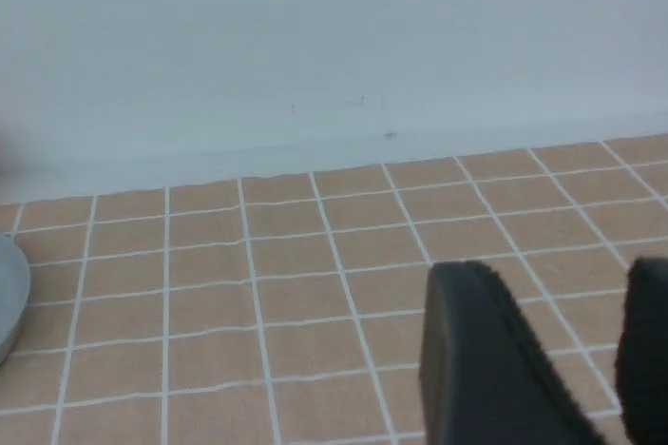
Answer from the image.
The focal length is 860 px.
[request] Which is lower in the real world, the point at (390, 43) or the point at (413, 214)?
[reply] the point at (413, 214)
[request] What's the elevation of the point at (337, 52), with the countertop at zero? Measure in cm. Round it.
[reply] 7 cm
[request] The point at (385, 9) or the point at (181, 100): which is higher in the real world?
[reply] the point at (385, 9)
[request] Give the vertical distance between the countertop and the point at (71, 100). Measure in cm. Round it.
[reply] 5 cm
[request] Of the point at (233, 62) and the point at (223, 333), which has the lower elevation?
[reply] the point at (223, 333)
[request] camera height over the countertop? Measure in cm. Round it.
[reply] 28 cm
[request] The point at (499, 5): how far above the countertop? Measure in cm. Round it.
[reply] 9 cm
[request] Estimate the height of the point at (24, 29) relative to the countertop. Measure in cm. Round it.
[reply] 11 cm
